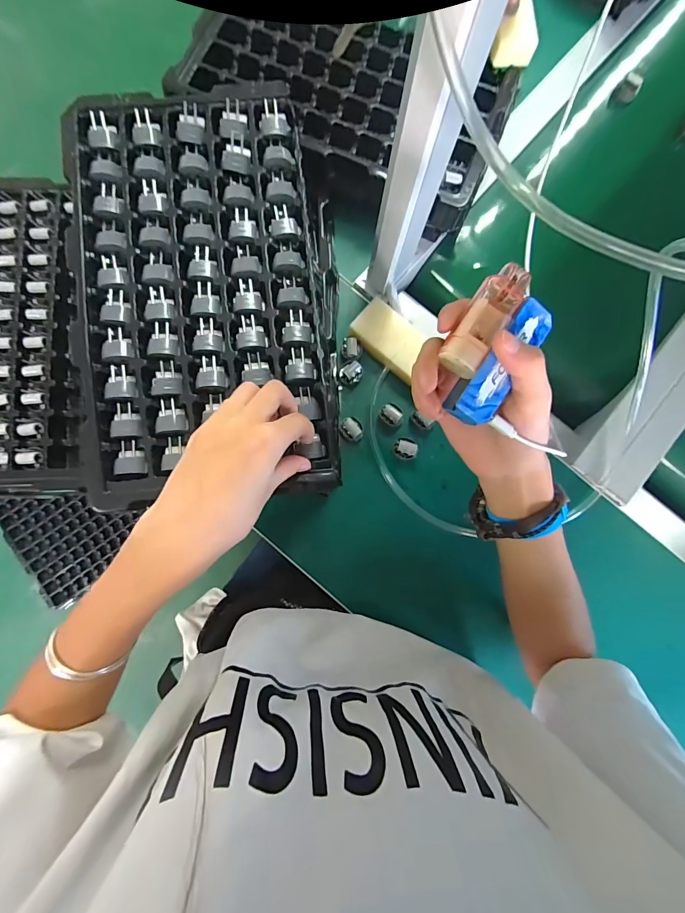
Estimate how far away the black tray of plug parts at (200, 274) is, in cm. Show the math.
Opposite edges: (106, 97), (141, 508)
Real span ≈ 35.4 cm
Span in pixels = sqrt((141 - 106)^2 + (508 - 97)^2) = 412 px
Focal length ≈ 380 px
Depth = focal length * real span / span in pixels = 380 * 35.4 / 412 = 32.7 cm
